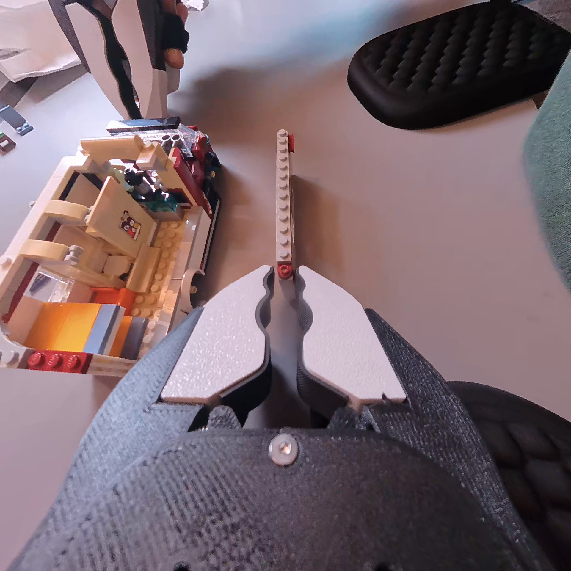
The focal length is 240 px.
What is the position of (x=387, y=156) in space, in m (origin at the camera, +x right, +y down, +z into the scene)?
(0.085, -0.108, 0.199)

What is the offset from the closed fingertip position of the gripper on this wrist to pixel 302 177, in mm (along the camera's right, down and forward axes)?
(14, -82, 57)

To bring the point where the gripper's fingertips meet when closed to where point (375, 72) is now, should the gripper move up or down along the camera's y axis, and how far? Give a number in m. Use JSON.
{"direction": "up", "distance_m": 0.181}

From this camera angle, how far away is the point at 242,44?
29.9 cm

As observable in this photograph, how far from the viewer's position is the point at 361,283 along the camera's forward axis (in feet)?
0.52

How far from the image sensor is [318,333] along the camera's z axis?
0.275 ft

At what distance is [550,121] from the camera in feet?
0.55

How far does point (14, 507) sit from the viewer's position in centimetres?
12.9

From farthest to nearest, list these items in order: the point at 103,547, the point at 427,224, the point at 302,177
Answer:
the point at 302,177 > the point at 427,224 > the point at 103,547

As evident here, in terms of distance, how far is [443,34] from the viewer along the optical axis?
22.2cm

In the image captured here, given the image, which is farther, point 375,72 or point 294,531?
point 375,72

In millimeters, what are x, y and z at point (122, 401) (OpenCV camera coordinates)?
(-43, 30, 62)

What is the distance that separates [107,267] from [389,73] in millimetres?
276

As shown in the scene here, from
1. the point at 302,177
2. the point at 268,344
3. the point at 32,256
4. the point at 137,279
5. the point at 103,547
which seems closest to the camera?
the point at 103,547

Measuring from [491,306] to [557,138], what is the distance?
0.419 ft

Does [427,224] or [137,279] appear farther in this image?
[427,224]

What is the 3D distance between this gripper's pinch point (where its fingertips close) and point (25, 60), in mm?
434

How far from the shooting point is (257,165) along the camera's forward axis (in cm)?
21.3

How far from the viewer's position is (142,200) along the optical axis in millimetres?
155

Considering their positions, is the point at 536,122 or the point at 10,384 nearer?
the point at 10,384

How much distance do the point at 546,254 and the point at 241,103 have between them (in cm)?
29.0

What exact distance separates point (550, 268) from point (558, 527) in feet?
0.43

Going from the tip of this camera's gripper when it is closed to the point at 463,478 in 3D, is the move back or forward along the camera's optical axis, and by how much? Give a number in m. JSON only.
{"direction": "back", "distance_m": 0.095}

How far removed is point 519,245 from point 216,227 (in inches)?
8.28

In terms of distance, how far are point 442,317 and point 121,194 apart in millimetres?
202

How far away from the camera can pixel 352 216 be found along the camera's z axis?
0.18m

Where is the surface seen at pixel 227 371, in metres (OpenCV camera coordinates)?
(-0.017, 0.025, 0.070)
